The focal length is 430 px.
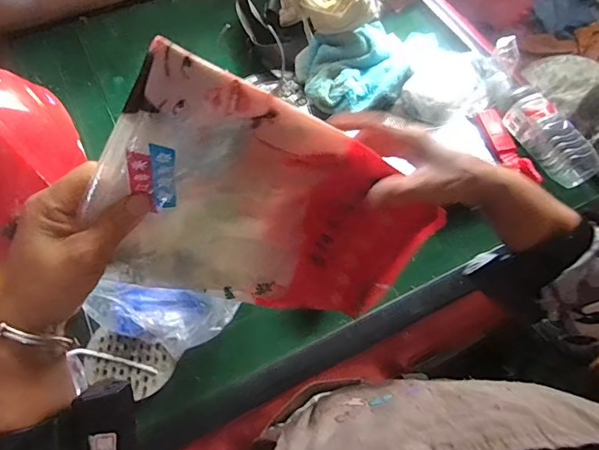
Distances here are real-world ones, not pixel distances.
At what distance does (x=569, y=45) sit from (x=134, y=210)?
4.599 ft

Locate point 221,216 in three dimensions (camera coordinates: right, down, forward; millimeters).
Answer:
(-60, -6, 331)

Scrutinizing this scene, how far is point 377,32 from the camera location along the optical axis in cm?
84.0

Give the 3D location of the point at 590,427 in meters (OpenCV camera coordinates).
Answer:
(0.150, 0.104, 0.223)

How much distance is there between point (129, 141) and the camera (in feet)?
0.85

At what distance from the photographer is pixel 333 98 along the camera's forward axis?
2.250ft

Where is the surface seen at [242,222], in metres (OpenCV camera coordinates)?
(-0.045, -0.002, 0.342)

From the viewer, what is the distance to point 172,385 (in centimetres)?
54.1

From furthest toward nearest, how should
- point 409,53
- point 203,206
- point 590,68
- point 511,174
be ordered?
1. point 590,68
2. point 409,53
3. point 511,174
4. point 203,206

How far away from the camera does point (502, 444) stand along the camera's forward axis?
21.8 centimetres

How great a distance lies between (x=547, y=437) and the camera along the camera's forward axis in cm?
21.5

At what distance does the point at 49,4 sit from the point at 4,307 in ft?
2.89

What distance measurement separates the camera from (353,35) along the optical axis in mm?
731

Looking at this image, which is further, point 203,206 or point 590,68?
point 590,68

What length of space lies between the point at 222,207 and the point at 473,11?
146.5 centimetres

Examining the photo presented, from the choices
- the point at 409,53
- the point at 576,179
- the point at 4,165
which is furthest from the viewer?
the point at 409,53

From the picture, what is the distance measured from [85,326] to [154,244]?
13.24 inches

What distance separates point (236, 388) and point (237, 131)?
0.38 metres

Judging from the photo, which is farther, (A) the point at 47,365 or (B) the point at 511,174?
(B) the point at 511,174

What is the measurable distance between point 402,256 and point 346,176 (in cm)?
13.9

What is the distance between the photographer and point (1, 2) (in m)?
0.85

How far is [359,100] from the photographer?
0.70 metres

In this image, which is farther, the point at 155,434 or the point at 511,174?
the point at 155,434
